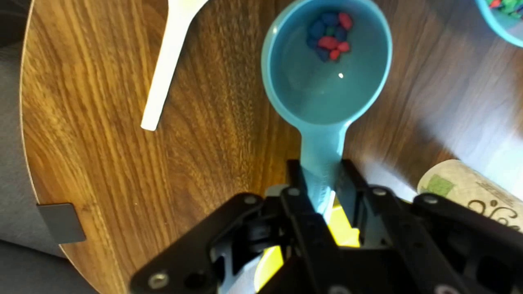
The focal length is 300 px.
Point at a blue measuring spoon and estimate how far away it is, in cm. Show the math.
Pixel: (327, 94)
Edges: (261, 76), (360, 116)
Size in the image = sqrt((360 - 261)**2 + (116 - 76)**2) = 107 px
Real size ~ 5.4 cm
Depth = focal length * real size / size in the image = 300 * 5.4 / 107 = 15.1 cm
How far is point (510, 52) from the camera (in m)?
0.27
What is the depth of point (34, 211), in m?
1.08
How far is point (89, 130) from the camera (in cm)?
23.0
